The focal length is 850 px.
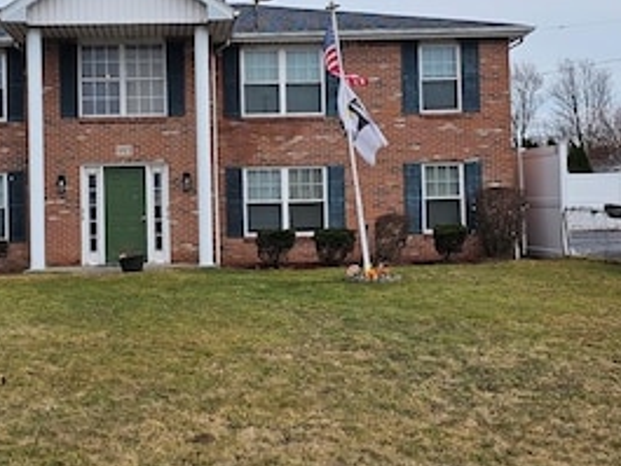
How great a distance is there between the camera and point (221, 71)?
17.7 metres

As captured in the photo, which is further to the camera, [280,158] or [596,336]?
[280,158]

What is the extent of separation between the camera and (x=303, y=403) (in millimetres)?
6454

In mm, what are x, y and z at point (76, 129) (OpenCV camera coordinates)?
(-4723, -2079, 16593)

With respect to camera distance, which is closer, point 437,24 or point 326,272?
point 326,272

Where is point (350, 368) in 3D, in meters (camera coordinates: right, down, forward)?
(0.33, 1.18, 7.53)

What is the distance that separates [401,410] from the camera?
20.9 feet

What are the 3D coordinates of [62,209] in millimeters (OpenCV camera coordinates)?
(-4987, -464, 16545)

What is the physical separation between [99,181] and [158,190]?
121 cm

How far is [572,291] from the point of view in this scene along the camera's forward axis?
12.3 metres

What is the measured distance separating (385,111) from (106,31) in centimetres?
609

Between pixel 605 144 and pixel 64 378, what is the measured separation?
61513 mm

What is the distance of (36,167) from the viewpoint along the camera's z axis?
15912mm

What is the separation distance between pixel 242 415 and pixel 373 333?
10.3 ft

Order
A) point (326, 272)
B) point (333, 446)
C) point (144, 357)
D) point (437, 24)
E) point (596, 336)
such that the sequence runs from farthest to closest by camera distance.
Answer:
point (437, 24), point (326, 272), point (596, 336), point (144, 357), point (333, 446)

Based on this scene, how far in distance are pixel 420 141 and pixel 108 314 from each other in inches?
398

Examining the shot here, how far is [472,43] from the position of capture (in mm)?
18552

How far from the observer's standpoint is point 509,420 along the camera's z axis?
6.24m

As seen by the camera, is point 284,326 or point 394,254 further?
point 394,254

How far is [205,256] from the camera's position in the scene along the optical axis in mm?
16498

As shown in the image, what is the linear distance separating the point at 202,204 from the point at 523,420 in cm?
1093

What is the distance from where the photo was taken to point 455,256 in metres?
18.4

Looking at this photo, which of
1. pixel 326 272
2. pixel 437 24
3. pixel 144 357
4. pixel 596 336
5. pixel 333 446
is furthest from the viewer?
pixel 437 24
